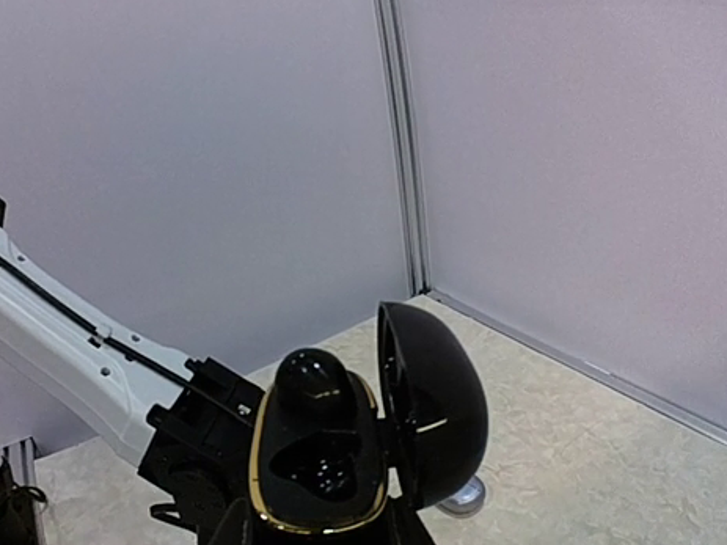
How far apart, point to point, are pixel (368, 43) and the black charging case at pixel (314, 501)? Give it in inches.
33.2 in.
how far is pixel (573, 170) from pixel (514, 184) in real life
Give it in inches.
4.5 in.
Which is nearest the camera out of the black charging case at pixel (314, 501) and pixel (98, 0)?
The black charging case at pixel (314, 501).
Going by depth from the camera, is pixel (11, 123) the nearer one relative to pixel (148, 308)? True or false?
True.
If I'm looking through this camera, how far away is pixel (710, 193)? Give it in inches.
19.5 in.
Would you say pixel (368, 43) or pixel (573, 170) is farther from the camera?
Pixel (368, 43).
